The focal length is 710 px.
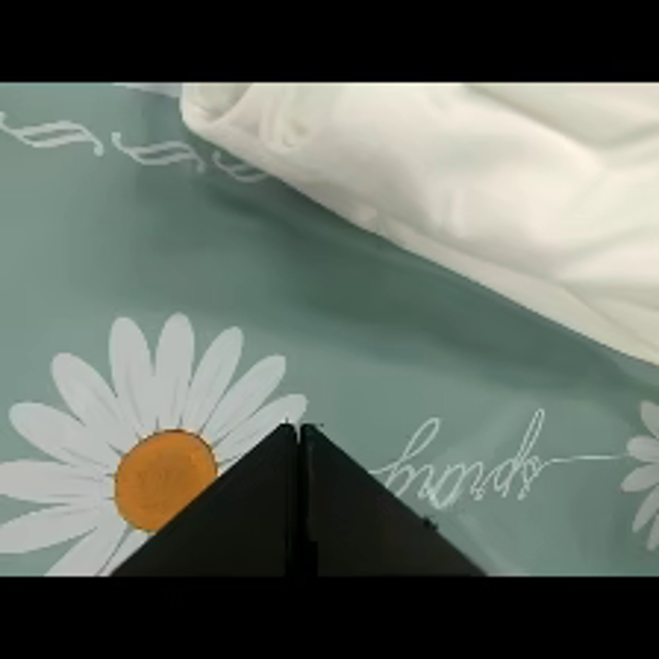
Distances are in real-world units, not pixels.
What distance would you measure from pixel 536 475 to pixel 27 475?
0.780 feet

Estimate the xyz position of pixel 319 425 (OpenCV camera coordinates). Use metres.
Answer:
(0.005, 0.034, 0.283)

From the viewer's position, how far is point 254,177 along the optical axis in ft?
0.833

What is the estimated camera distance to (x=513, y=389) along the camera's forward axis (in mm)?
333

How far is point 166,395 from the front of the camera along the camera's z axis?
0.249 meters

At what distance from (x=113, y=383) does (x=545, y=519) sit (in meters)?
0.233

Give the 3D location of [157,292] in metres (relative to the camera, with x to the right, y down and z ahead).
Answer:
(-0.051, -0.017, 0.242)

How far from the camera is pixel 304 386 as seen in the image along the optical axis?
0.277m

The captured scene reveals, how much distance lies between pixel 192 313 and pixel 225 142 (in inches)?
2.37

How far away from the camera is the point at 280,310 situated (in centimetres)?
26.7

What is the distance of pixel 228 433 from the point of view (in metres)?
0.263

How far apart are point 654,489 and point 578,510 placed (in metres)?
0.062

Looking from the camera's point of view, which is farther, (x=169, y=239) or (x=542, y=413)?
(x=542, y=413)

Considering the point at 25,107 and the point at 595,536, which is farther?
the point at 595,536

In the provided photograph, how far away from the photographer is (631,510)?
15.37 inches

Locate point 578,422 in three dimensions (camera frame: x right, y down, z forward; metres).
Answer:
(0.138, 0.041, 0.358)

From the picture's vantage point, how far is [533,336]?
33.4 cm

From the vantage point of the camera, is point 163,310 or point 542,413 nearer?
point 163,310

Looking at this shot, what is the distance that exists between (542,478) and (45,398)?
0.241 meters

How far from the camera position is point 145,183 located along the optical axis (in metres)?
0.235

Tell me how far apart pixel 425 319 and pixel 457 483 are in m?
0.081
